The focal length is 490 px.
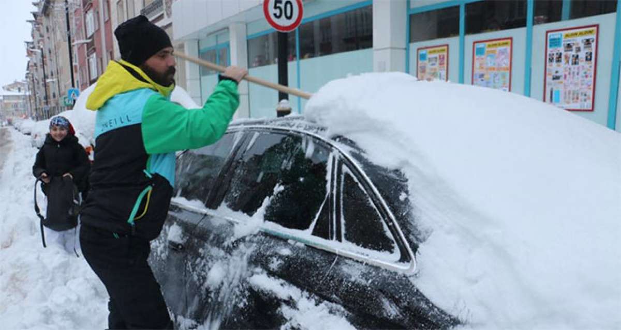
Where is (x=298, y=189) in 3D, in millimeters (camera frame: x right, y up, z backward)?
(-55, -112, -2207)

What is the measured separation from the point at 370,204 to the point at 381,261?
224 millimetres

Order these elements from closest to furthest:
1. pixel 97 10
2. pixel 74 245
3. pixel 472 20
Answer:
pixel 74 245, pixel 472 20, pixel 97 10

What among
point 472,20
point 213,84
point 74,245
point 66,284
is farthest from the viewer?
point 213,84

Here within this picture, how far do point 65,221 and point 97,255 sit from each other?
3.17 m

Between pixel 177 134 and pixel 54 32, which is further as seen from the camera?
pixel 54 32

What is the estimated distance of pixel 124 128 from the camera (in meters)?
2.21

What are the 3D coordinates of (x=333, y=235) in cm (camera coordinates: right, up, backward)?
(9, -28, -193)

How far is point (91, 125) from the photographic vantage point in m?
6.96

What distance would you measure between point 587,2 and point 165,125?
19.1 feet

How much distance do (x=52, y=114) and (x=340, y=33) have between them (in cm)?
6195

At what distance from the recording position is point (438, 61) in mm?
7875

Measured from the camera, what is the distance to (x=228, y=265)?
233 cm

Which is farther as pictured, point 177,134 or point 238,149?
point 238,149

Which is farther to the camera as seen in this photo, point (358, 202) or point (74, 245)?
point (74, 245)

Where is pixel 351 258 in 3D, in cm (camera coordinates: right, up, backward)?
(15, -35, -181)

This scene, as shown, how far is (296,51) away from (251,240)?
963 centimetres

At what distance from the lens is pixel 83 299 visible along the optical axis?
375 centimetres

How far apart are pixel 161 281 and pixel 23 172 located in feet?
37.8

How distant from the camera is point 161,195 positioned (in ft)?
7.59

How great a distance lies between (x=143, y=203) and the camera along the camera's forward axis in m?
2.28

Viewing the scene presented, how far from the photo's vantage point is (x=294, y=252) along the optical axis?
6.68ft

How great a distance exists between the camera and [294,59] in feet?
37.8
